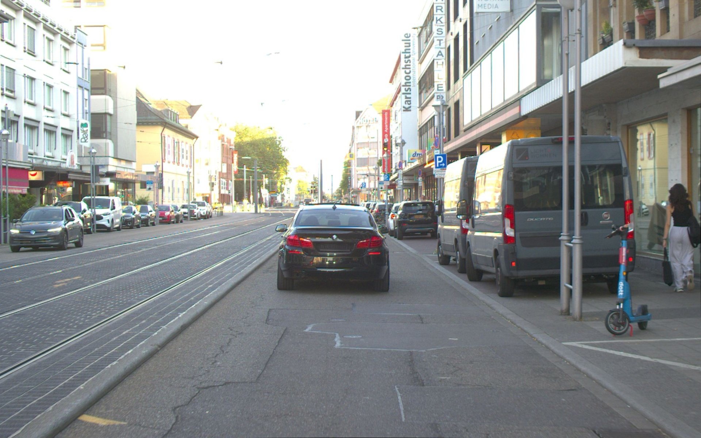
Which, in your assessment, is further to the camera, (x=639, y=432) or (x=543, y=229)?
(x=543, y=229)

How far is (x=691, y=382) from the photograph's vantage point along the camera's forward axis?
10955 millimetres

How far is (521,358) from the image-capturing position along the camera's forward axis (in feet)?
42.5

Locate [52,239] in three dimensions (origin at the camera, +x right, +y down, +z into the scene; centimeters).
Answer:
(-952, 79, 4022)

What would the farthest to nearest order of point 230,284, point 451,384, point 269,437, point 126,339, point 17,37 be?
point 17,37 → point 230,284 → point 126,339 → point 451,384 → point 269,437

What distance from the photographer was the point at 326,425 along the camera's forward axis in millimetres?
8735

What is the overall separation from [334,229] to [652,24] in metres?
9.85

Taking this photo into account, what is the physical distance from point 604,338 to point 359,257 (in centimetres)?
614

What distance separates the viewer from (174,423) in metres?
8.73

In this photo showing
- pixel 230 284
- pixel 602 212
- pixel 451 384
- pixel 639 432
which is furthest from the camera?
pixel 230 284

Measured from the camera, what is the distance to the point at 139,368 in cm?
1081

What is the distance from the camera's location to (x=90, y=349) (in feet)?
40.6

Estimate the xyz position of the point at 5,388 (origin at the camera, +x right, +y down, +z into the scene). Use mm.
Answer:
(-2655, 1337, 9688)

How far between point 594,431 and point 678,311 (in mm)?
8703

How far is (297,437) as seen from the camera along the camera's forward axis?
842 centimetres

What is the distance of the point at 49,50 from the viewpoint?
7082 centimetres

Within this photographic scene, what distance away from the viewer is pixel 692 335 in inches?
569

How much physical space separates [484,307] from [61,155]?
58.0 metres

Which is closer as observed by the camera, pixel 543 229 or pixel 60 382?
pixel 60 382

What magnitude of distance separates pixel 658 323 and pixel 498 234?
6777 mm

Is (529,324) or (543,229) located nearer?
(529,324)

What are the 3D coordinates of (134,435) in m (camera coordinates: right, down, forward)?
(-1.41, 1.45, 8.24)

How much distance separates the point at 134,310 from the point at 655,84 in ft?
36.3
